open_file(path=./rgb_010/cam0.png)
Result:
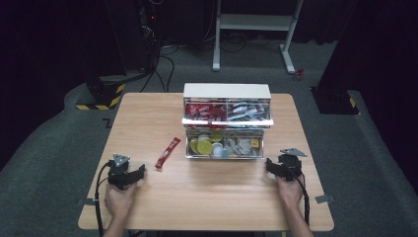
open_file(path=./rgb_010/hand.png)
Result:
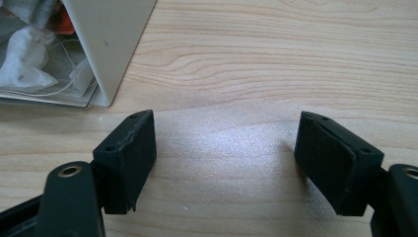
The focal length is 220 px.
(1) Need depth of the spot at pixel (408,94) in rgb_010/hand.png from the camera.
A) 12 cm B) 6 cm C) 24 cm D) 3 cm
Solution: A) 12 cm
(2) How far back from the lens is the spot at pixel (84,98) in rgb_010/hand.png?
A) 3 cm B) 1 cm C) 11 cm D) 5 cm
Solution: C) 11 cm
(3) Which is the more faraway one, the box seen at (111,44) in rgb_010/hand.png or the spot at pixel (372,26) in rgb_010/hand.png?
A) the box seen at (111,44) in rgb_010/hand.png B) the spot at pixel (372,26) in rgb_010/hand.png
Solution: B) the spot at pixel (372,26) in rgb_010/hand.png
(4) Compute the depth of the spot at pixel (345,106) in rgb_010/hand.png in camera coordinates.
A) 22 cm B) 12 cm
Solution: B) 12 cm
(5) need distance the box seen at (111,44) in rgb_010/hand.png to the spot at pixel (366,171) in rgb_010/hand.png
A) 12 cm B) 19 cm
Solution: A) 12 cm
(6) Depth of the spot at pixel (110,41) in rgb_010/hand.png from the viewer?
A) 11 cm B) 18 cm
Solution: A) 11 cm
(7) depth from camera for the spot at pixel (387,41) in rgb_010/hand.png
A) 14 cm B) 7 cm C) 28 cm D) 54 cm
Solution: A) 14 cm
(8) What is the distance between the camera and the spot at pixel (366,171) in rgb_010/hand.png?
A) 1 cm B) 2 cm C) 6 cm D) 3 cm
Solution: C) 6 cm
